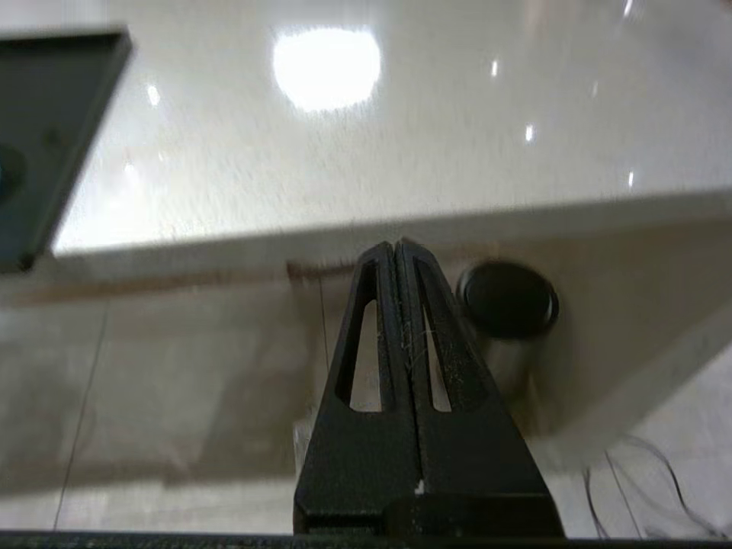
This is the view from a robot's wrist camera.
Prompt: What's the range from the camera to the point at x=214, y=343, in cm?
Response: about 129.1 cm

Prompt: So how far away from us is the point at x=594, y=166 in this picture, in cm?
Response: about 41.6 cm

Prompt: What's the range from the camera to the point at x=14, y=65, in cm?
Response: about 51.4 cm

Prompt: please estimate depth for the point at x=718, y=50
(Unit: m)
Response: about 0.537 m

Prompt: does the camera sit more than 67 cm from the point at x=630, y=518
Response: yes

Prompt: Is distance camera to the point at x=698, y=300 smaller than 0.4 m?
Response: no

